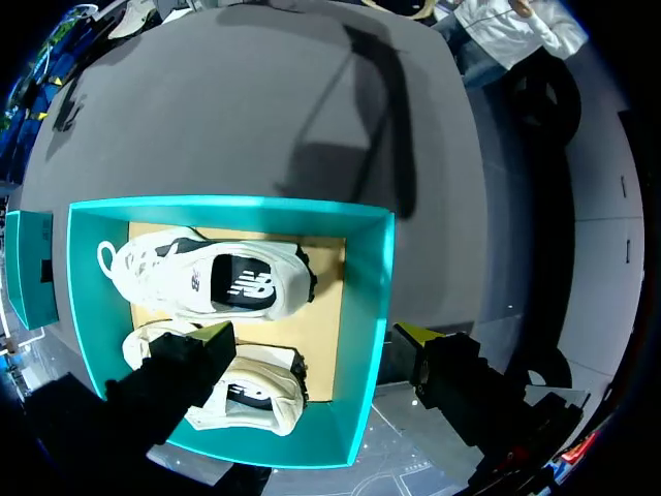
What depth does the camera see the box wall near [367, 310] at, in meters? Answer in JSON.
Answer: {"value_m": 0.192}
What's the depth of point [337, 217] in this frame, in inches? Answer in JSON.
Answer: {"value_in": 6.8}
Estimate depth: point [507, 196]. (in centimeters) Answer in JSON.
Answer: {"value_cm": 123.1}
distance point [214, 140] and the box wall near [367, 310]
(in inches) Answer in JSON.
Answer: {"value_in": 12.4}
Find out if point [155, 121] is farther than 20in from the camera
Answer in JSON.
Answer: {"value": false}
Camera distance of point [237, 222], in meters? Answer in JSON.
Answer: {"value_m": 0.222}
